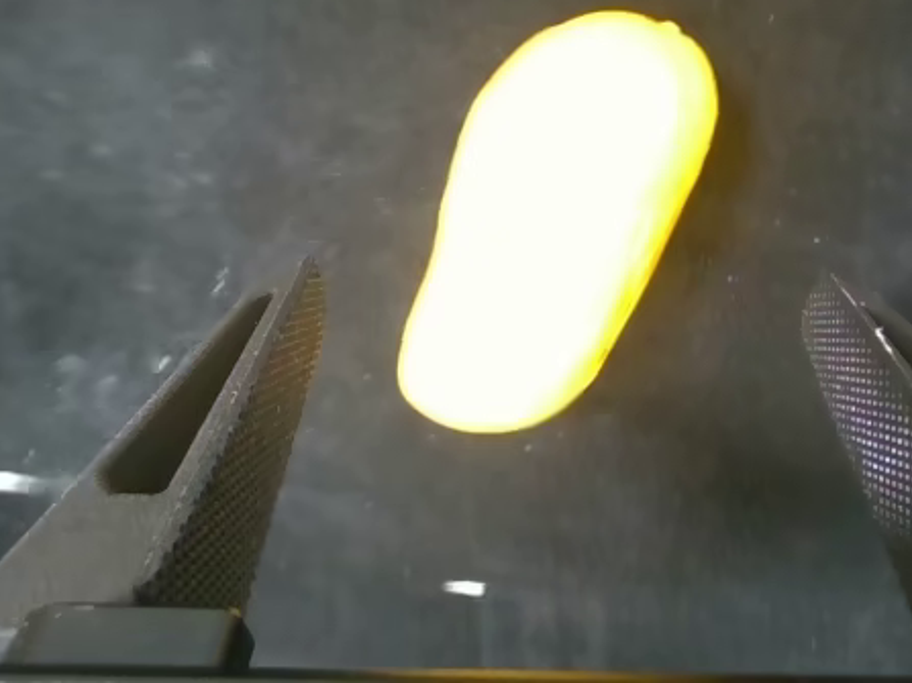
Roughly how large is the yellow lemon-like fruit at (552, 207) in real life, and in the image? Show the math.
True size ≈ 12.0 cm
Endpoints: (449, 427), (643, 16)
Size in pixels = √((643 − 449)² + (427 − 16)²) = 454 px
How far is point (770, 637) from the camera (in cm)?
24.3
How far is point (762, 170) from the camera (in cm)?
18.3
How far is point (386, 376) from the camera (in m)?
0.23
